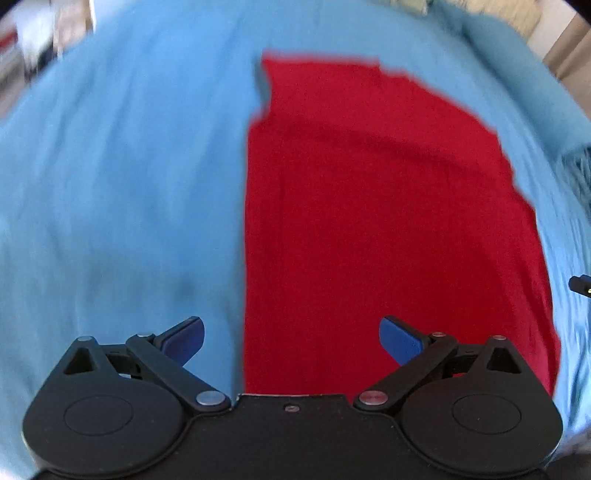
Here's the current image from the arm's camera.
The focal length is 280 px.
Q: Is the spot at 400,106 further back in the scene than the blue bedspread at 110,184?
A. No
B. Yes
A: B
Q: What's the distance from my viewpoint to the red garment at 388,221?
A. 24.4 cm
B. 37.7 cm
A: A
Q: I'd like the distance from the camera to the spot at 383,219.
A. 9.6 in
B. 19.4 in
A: A
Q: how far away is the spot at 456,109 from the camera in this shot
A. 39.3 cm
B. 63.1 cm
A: A
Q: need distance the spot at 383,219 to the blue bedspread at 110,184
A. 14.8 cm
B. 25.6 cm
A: B
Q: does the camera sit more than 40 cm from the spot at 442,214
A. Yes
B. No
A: B
